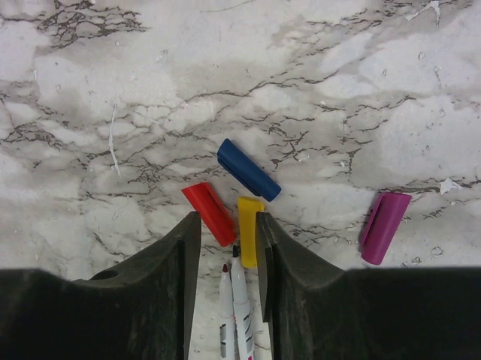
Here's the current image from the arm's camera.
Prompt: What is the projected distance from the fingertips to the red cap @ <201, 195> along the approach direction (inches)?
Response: About 0.8 inches along the axis.

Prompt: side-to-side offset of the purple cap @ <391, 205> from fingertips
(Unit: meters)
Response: That's 0.085 meters to the right.

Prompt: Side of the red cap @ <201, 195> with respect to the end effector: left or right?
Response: Left.

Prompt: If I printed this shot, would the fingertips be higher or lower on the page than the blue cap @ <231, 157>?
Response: The fingertips are lower in the shot.

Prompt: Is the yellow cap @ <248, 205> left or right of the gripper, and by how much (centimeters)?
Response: Maybe 1.1 centimeters to the right.

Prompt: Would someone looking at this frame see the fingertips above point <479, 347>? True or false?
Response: True.

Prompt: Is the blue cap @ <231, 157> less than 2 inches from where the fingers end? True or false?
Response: True.

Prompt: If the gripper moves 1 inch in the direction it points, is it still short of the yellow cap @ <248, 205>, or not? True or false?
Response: False.

